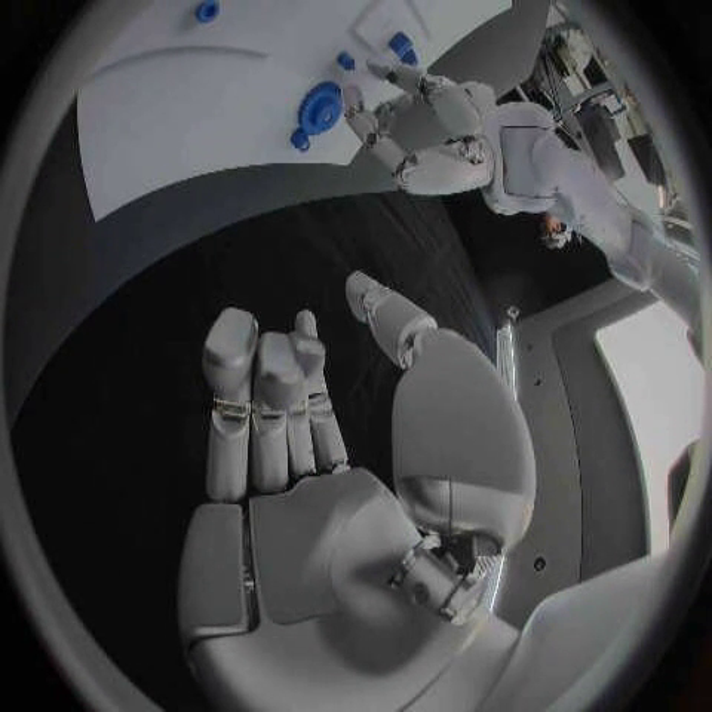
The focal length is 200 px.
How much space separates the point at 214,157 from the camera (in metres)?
0.134

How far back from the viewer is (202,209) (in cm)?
17.6

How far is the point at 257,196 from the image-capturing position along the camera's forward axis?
0.780ft

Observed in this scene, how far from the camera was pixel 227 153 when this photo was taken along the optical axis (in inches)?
5.58

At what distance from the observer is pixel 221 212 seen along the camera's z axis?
20.8cm

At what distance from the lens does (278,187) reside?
255 millimetres

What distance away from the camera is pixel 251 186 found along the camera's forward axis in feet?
0.693

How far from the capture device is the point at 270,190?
24.8 cm

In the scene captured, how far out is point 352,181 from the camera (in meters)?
0.406
